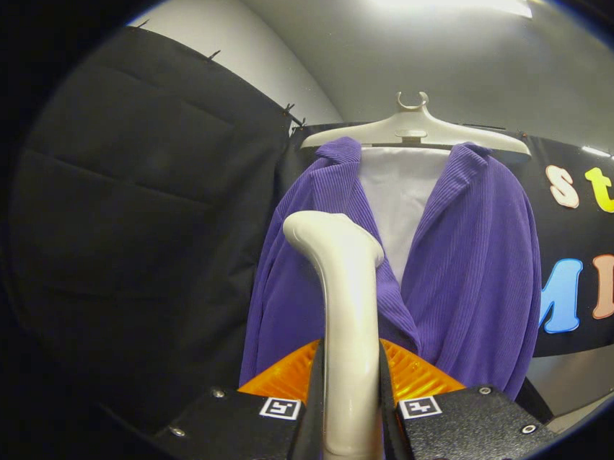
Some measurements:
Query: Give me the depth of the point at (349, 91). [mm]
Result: 2357 millimetres
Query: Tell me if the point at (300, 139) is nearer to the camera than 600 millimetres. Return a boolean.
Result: false
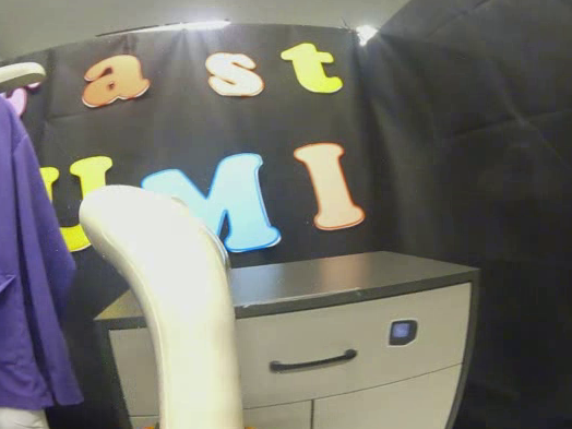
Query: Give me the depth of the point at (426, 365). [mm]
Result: 444 millimetres
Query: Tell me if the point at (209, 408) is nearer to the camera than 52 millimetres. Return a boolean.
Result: false
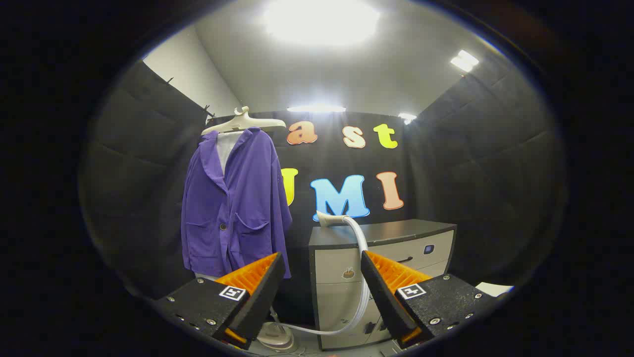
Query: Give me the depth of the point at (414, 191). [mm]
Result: 1023 millimetres
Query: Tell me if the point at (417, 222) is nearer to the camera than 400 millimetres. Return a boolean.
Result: false
